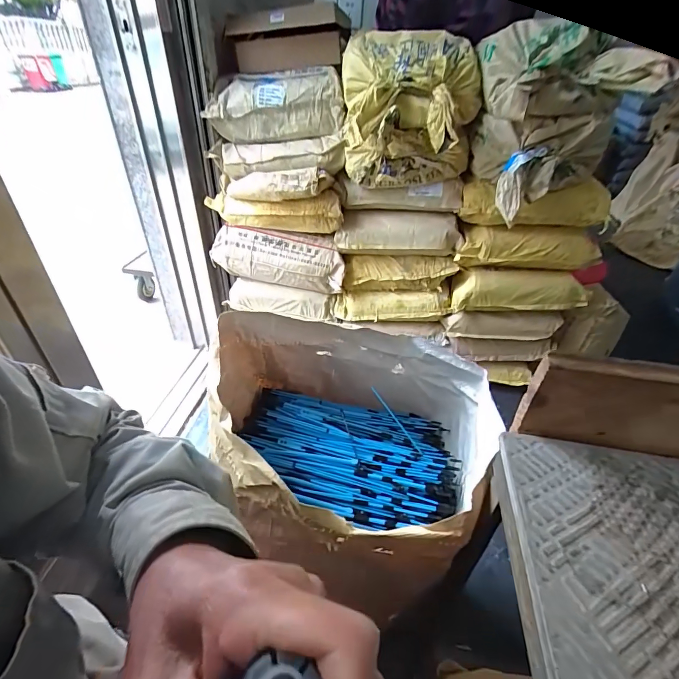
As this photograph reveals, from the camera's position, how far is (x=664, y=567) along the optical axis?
29.1 cm

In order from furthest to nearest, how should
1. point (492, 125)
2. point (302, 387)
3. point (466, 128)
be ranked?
point (466, 128), point (492, 125), point (302, 387)

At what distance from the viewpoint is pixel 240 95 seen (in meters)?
1.087

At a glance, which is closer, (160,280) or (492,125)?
(492,125)

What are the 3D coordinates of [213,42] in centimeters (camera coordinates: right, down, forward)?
(-34.4, -81.2, 102.8)

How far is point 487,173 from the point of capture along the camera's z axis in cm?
108.4

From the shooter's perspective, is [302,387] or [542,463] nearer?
[542,463]

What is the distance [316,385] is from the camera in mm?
739

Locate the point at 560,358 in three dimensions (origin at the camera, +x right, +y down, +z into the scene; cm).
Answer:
(19.6, 1.7, 33.3)

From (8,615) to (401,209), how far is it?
120.0 centimetres

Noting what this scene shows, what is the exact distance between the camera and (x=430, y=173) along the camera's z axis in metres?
1.111

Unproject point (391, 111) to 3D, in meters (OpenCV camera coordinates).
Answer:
(0.132, -0.577, 0.950)

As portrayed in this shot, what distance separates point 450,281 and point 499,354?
12.63 inches

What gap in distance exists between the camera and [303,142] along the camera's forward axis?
1.111m

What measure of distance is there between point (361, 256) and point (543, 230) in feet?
1.863

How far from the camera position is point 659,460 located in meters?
0.368

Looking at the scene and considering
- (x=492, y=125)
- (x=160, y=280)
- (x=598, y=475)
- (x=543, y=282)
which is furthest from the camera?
(x=160, y=280)

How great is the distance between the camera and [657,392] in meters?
0.333

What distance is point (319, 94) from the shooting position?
3.766 ft

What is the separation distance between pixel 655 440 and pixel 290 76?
124.3cm

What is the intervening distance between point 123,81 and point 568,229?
1334mm

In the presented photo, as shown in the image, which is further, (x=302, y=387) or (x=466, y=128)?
(x=466, y=128)

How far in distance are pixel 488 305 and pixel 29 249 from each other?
121.2cm
